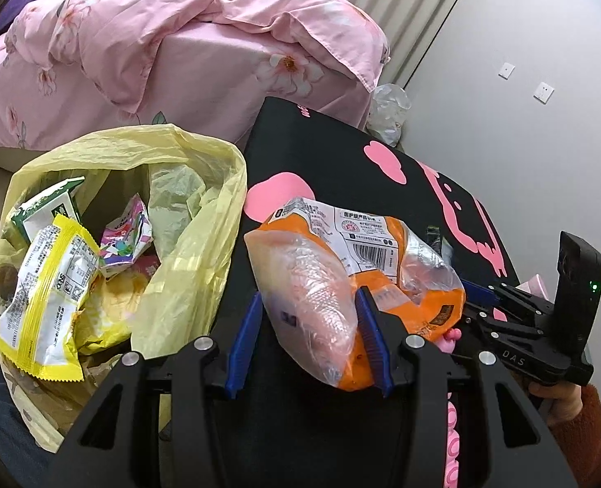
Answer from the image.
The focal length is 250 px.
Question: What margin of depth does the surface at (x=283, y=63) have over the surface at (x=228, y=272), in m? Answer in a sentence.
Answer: In this image, the surface at (x=283, y=63) is behind the surface at (x=228, y=272) by roughly 0.167m.

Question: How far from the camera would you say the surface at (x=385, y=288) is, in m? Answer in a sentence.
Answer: Judging by eye, the surface at (x=385, y=288) is 0.152m from the camera.

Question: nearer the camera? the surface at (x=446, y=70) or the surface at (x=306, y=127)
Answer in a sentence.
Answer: Comparing the surface at (x=446, y=70) and the surface at (x=306, y=127), the smaller distance from the camera belongs to the surface at (x=306, y=127).

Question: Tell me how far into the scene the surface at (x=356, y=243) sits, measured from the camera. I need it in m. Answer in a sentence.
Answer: The distance between the lens and the surface at (x=356, y=243) is 0.167m.

